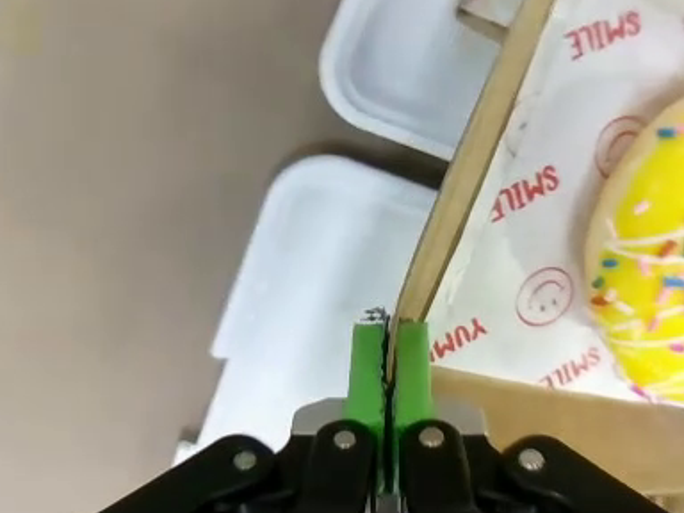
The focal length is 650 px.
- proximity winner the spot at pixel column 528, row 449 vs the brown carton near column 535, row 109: The spot at pixel column 528, row 449.
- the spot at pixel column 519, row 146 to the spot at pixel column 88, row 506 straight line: 59.8 centimeters.
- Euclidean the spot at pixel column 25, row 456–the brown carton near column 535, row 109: 58.7 centimeters.
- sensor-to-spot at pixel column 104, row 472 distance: 56.6 centimeters.
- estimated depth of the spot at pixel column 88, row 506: 58.4 centimeters.
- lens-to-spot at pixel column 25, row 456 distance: 55.4 centimeters.
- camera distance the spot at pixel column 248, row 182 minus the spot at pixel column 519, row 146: 31.8 centimeters.
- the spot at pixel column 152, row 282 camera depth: 49.0 centimeters.
